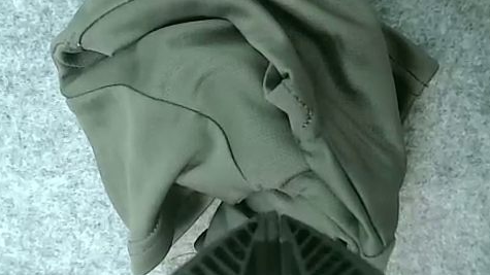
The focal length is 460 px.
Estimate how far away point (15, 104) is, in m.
0.24
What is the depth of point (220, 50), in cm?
18.8
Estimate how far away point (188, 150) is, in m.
0.19
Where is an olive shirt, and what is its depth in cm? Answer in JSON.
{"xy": [235, 95], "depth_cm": 18.4}
